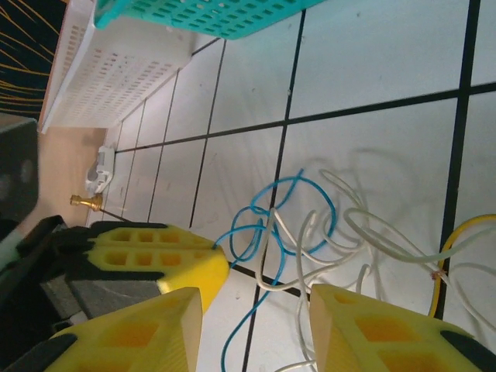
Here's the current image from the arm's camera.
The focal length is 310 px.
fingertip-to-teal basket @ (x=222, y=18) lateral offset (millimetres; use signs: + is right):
-20
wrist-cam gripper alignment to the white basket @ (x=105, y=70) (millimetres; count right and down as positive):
[-148, -43]
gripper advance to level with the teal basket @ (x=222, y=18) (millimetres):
178
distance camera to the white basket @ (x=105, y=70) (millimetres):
311
